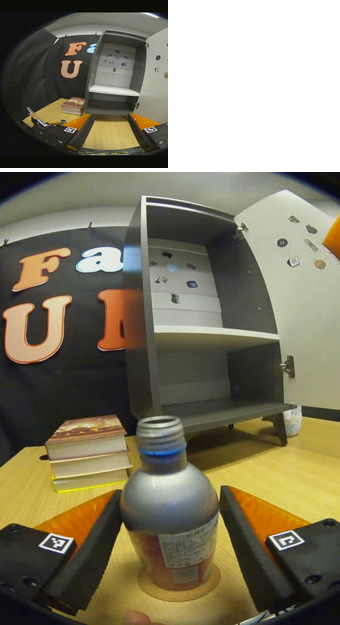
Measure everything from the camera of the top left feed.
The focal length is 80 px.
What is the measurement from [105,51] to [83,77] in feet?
1.578

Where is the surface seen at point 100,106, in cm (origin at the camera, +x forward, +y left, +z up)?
(69.5, -14.8, -25.7)

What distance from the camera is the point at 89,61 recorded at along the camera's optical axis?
0.983 m

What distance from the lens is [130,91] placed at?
1.836ft

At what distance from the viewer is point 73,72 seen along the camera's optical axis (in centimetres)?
105.9

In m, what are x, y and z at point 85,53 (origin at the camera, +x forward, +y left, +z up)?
(0.981, 0.002, 0.489)

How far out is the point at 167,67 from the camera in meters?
0.160

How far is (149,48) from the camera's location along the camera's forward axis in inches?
11.98

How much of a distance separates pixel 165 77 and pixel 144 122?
30.1cm

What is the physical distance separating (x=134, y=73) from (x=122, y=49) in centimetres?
36.5

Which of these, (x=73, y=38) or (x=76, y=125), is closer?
(x=76, y=125)

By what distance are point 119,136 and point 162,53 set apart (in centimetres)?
64.5

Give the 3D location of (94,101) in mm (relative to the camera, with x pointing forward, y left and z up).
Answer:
(823, -112, -231)

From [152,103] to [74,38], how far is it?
1.338 m

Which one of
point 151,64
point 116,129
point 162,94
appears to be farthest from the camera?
point 116,129

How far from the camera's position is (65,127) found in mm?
80

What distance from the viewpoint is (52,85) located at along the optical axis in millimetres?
1187

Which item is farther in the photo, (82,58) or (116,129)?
(82,58)

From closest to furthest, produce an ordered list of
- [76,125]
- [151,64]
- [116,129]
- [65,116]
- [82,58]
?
[76,125] < [151,64] < [116,129] < [65,116] < [82,58]

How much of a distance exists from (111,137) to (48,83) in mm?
1227

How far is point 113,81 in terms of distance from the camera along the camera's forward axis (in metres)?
0.746

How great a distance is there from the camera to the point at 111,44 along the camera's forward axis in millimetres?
705

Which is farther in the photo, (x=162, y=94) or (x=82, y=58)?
(x=82, y=58)
